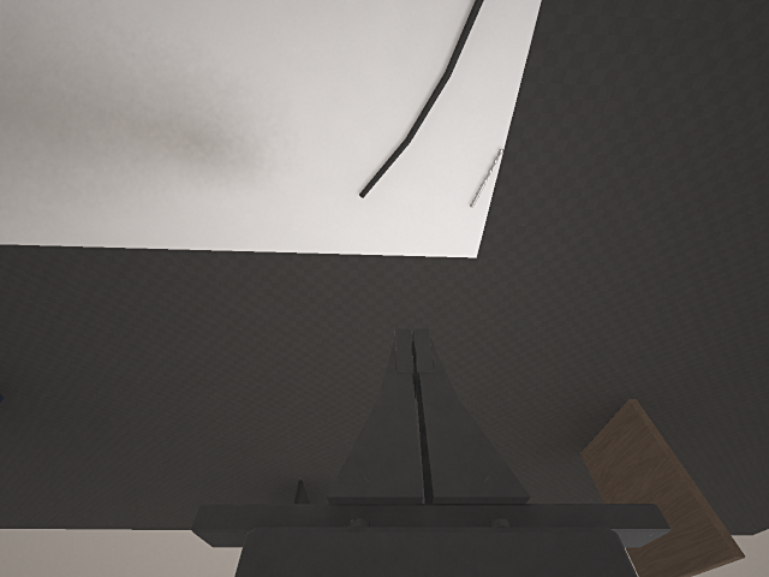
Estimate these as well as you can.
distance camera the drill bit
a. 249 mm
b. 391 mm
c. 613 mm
a. 249 mm
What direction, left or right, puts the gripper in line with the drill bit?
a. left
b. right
b. right
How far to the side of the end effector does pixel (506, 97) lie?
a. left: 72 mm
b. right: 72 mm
b. right: 72 mm
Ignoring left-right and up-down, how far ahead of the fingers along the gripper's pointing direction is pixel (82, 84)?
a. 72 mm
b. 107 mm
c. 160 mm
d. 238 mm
c. 160 mm
